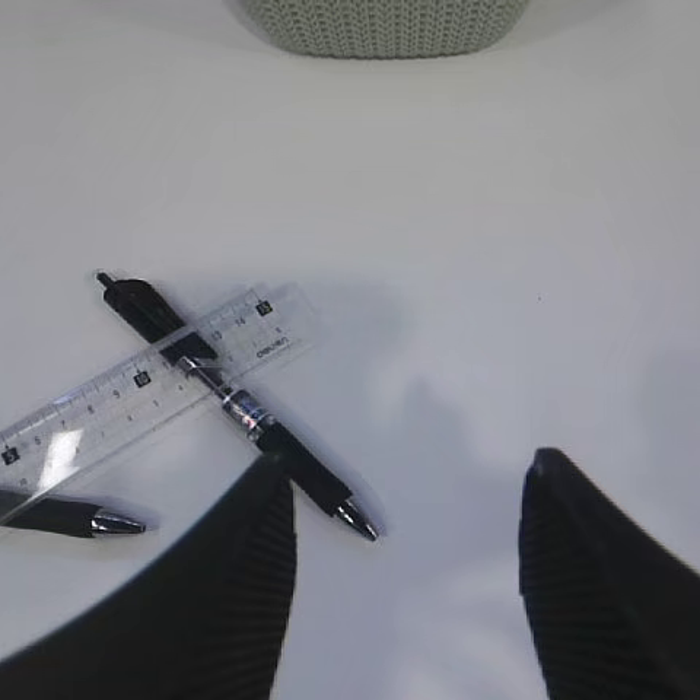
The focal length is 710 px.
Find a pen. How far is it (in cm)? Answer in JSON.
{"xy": [232, 409], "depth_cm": 25.6}
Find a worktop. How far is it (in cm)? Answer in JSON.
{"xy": [642, 218], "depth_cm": 29.4}
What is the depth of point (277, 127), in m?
0.311
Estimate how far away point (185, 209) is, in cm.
29.6
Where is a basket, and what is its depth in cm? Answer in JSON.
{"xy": [378, 22], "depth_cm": 29.5}
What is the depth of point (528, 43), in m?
0.328
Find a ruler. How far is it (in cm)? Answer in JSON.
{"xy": [118, 394], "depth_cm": 25.7}
